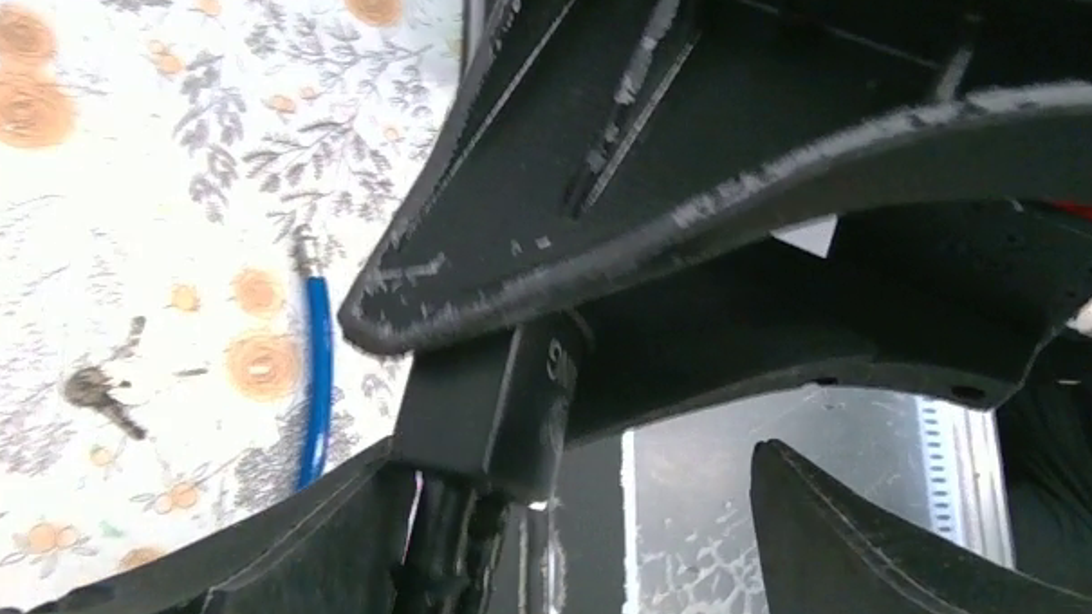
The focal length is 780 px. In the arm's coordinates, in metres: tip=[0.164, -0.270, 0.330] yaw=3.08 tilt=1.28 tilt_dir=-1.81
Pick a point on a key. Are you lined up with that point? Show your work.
Key: pixel (87, 385)
Spot straight below the gripper: (270, 570)
Gap right in the image ≈ -0.098 m
Gap up in the image ≈ 0.081 m
Image right, in the arm's axes = (cos(yaw), sin(yaw)) = (cos(3.08), sin(3.08)) = (-0.998, 0.062)
Image up, in the arm's axes = (-sin(yaw), cos(yaw)) = (-0.062, -0.998)
Move = gap right × image right + gap up × image up = -0.098 × (-0.998, 0.062) + 0.081 × (-0.062, -0.998) = (0.093, -0.087) m
New position = tip + move = (0.164, -0.270) + (0.093, -0.087) = (0.257, -0.357) m
Length of the move = √(0.093² + (-0.087)²) = 0.127 m
Lined up (within 0.02 m)? 0.127 ≥ 0.02, so no
